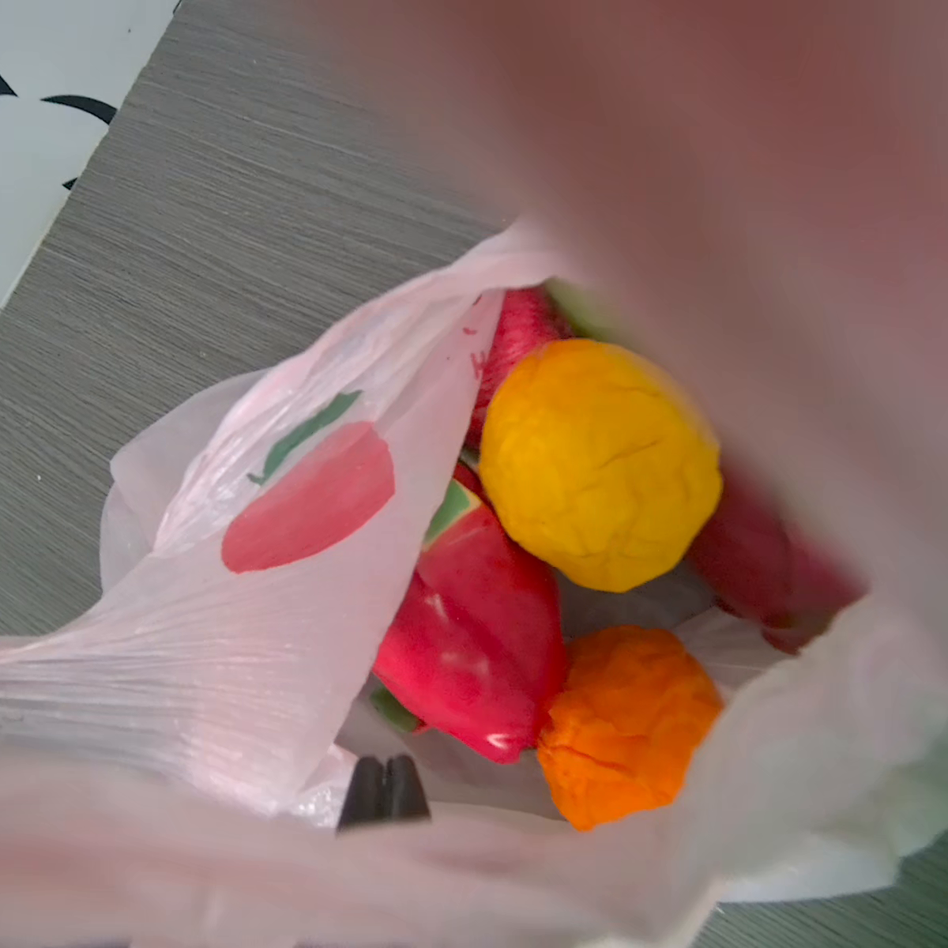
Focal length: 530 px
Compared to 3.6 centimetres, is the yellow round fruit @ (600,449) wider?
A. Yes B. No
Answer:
A.
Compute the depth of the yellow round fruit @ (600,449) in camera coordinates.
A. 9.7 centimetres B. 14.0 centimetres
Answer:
B.
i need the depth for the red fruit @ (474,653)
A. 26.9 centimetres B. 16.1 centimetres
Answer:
B.
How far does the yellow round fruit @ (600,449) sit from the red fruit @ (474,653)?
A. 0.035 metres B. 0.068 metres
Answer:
B.
